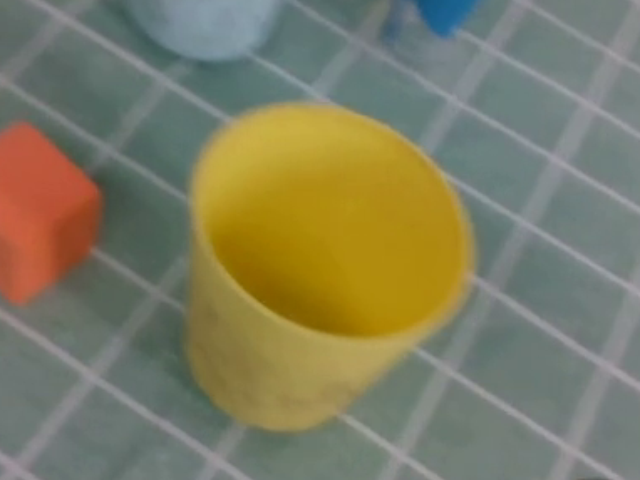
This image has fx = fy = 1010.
- the surface at (577, 342) depth value: 0.40 metres
- camera range to the surface at (123, 343): 0.34 metres
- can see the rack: no
- yellow cup (x, y): (322, 265)
